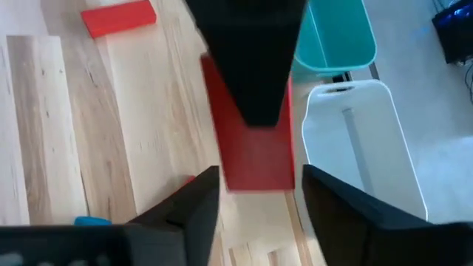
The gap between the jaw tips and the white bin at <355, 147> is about 31.9 centimeters.
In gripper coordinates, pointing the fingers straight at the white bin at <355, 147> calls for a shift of 17.0 centimeters right and 9.7 centimeters down.
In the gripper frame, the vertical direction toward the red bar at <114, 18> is up.
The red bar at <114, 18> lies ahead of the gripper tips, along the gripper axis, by 20.1 centimeters.
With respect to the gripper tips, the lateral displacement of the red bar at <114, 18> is 15.5 centimeters left.
